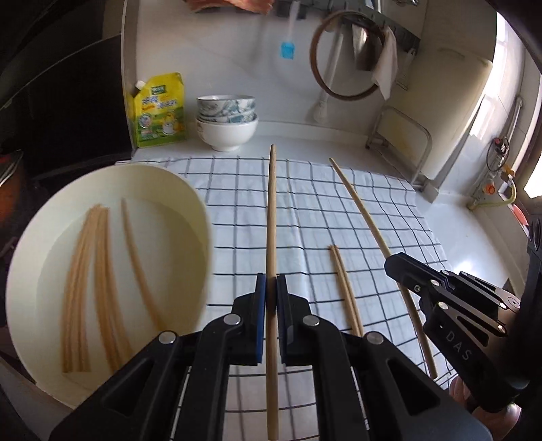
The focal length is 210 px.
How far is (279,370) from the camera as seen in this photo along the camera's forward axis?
170 millimetres

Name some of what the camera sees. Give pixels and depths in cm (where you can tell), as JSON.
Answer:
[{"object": "checked cloth", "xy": [389, 210], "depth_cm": 37.1}, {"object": "cream basin", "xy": [199, 217]}, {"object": "yellow pouch", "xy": [159, 112], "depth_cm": 37.9}]

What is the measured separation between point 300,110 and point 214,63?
9.89 inches

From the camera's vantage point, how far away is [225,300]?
0.706 feet

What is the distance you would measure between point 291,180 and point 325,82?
30.1cm

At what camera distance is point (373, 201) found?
383 mm

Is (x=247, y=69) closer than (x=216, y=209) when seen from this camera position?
No

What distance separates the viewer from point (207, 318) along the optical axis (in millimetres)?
197

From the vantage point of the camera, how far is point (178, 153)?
15.86 inches

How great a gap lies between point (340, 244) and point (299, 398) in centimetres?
21.4

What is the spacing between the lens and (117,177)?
229mm

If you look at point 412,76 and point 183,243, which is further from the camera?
point 412,76

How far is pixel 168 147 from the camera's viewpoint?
0.419m

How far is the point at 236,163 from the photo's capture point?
371mm

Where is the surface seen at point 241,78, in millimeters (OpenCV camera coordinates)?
(-68, -347, 392)

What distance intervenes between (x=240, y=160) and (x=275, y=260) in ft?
0.956

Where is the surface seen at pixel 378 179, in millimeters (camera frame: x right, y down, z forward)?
(236, -104, 404)

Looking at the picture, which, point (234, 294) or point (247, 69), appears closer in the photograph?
point (234, 294)
